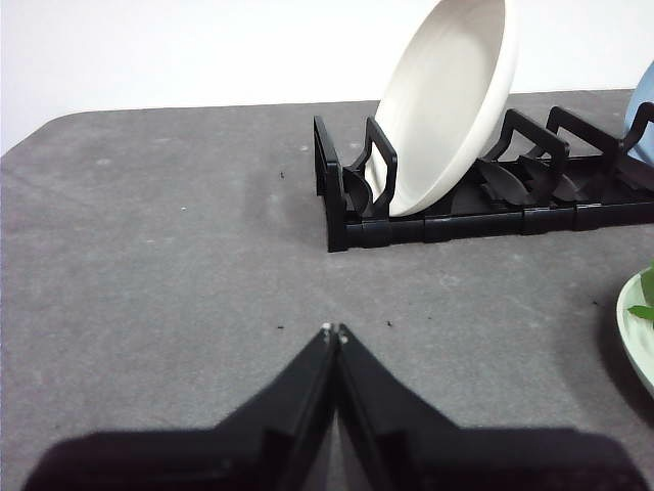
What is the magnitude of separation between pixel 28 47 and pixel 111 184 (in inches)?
14.01

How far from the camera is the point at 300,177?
51.0 centimetres

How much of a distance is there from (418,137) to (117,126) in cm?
45.9

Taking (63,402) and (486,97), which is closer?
(63,402)

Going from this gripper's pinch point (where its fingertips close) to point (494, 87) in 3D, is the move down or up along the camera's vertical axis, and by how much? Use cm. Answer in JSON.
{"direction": "up", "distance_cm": 13.2}

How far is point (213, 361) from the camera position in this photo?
282 millimetres

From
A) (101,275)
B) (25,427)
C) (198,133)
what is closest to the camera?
(25,427)

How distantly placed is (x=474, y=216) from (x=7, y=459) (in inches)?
13.68

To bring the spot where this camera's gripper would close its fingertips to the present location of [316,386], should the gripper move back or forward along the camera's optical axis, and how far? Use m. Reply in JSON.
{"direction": "back", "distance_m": 0.038}

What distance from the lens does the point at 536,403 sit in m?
0.255

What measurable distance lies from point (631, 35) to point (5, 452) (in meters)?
0.936

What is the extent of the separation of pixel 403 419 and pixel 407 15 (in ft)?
2.413

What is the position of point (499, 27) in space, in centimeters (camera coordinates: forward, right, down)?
(33.9, 11.9, -15.9)

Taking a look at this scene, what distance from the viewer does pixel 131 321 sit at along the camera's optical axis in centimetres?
31.3

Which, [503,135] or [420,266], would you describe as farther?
[503,135]

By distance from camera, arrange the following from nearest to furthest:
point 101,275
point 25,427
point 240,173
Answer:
point 25,427
point 101,275
point 240,173

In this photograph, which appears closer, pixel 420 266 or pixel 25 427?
pixel 25 427

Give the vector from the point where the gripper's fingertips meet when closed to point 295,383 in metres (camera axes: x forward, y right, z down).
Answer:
(-0.038, -0.008, 0.001)

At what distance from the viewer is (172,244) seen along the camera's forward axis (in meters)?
0.395

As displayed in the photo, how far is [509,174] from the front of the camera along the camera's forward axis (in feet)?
1.464

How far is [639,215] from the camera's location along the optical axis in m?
0.409

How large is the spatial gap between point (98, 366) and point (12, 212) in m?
0.262

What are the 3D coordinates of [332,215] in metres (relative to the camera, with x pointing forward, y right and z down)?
(0.369, -0.002, -0.025)

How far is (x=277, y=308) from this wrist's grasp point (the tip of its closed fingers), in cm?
19.6

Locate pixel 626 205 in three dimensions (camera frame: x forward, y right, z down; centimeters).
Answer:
(40.4, 25.3, -3.5)

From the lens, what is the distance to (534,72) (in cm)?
77.1

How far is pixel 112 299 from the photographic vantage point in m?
0.334
